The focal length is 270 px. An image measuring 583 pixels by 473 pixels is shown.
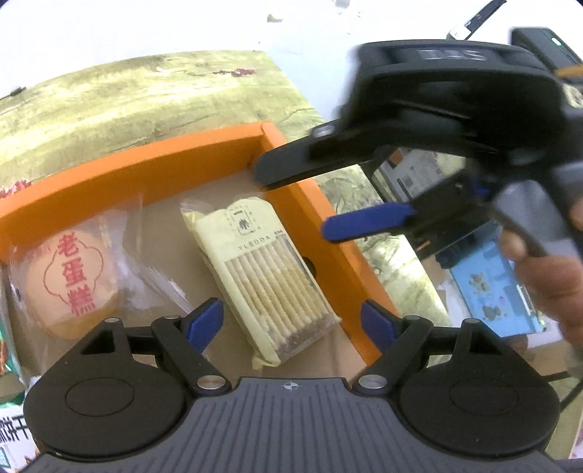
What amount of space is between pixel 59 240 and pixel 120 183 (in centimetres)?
6.4

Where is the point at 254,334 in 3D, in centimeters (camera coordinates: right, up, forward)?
(-2.5, -6.3, 17.0)

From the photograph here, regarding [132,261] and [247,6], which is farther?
[247,6]

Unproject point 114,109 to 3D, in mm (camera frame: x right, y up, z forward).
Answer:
(-214, 155, 249)

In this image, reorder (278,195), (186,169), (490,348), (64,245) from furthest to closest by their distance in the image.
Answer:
(278,195) → (186,169) → (64,245) → (490,348)

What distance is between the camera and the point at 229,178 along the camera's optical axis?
26.1 centimetres

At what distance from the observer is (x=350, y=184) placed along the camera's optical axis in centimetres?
33.2

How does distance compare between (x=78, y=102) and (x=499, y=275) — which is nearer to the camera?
(x=78, y=102)

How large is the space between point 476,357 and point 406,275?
0.252m

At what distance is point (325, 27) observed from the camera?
0.396 meters

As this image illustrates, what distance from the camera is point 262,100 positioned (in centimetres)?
34.4

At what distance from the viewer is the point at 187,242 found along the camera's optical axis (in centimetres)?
22.0

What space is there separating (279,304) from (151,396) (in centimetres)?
13.5

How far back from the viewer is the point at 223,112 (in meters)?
0.308

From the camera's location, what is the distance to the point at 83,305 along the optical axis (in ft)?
0.431

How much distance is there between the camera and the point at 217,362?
0.617ft

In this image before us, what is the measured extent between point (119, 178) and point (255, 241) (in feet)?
0.375

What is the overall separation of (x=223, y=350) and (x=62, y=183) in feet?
0.574

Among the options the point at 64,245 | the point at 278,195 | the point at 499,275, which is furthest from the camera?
the point at 499,275

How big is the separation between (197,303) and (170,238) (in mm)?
60

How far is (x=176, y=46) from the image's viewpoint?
30.7 cm

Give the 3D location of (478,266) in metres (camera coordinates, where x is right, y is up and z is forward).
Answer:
(1.051, -0.159, 1.285)

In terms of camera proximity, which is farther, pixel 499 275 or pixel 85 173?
pixel 499 275
